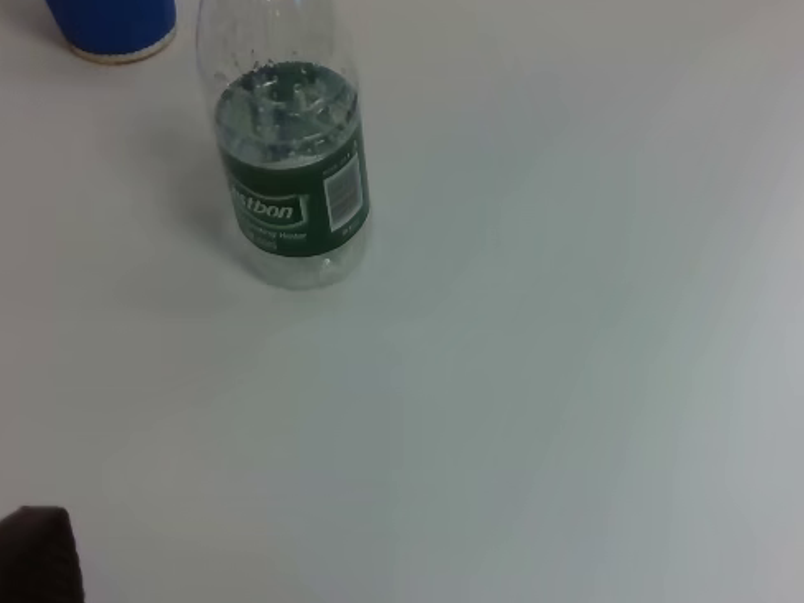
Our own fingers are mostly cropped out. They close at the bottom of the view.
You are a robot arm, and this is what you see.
the bottle lateral side relative to the gripper	left
forward end effector travel left to the bottle (metres)	0.272
up-down alignment to the bottle, tool frame (metres; positive means up)	+0.027
